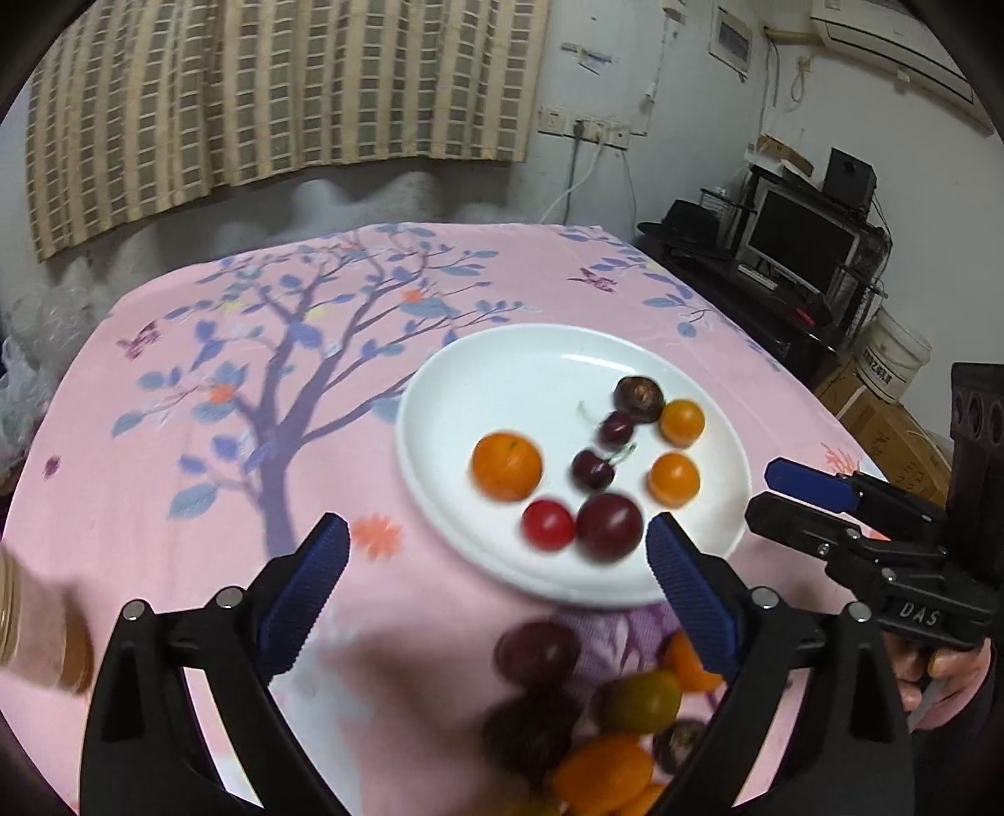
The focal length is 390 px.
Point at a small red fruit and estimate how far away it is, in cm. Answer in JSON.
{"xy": [548, 522], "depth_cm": 20.1}
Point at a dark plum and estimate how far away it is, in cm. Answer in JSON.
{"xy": [608, 525], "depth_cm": 19.1}
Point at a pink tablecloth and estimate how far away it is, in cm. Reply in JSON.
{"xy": [251, 402], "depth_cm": 27.3}
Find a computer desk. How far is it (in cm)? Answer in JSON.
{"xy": [755, 301], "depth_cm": 87.0}
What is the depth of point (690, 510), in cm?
24.2
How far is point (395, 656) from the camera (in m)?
0.163
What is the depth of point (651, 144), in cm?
101.8
